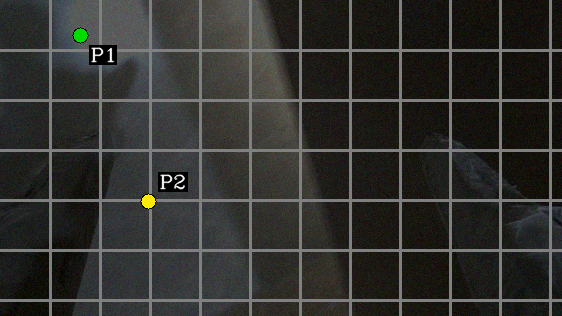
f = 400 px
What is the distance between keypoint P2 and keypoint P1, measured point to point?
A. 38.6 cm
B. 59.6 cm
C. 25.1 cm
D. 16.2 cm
C. 25.1 cm
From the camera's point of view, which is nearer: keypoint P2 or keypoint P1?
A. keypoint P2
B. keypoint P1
B. keypoint P1
